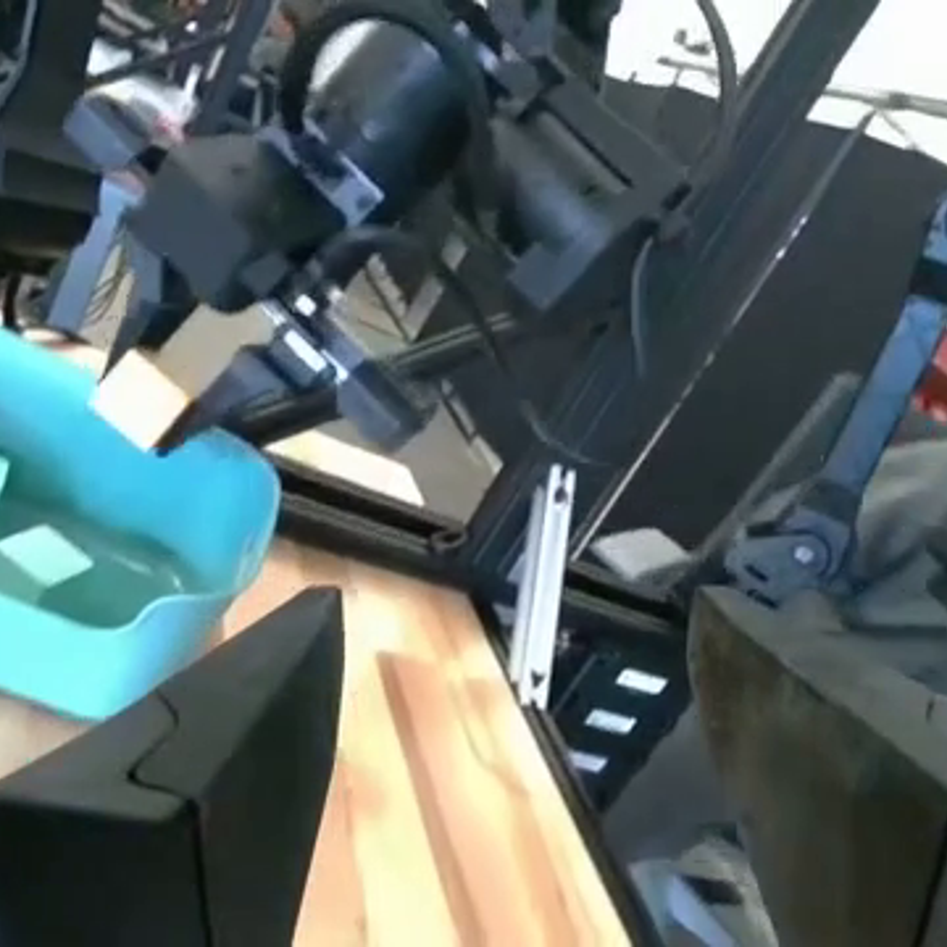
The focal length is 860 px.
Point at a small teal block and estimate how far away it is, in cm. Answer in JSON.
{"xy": [35, 561], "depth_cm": 34.4}
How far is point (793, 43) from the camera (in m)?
0.460
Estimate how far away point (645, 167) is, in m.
0.295
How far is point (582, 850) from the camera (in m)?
0.418
